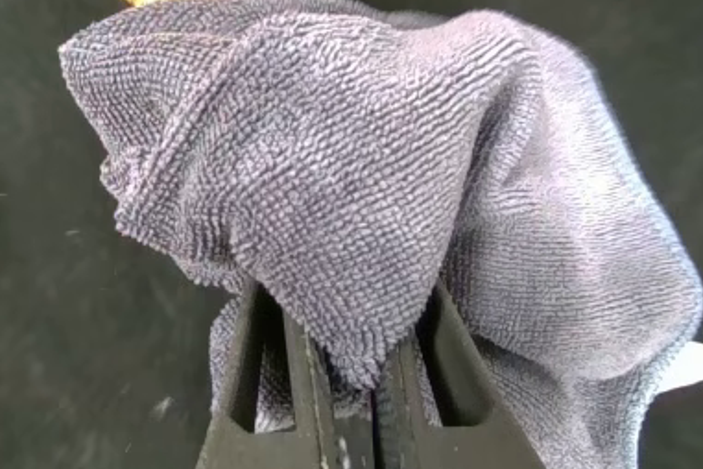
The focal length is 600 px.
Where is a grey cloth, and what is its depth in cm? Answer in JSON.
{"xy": [362, 150], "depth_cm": 8.0}
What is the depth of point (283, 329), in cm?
9.6
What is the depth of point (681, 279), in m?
0.12
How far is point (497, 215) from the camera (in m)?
0.10
